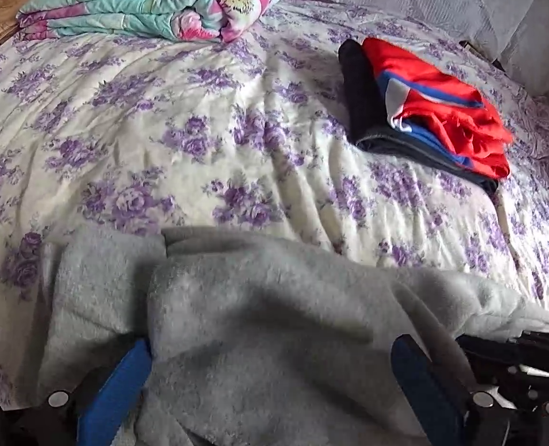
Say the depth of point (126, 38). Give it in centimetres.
32.4 centimeters
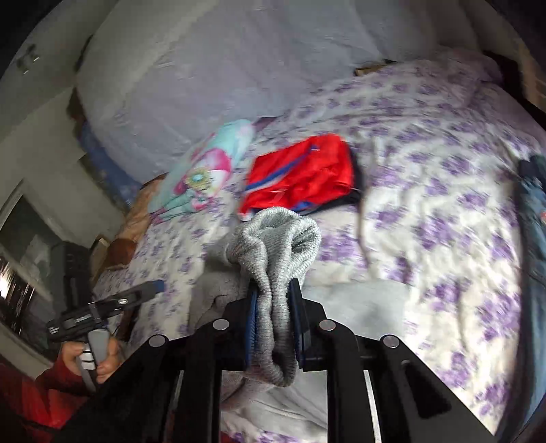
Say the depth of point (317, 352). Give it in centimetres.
6.7 centimeters
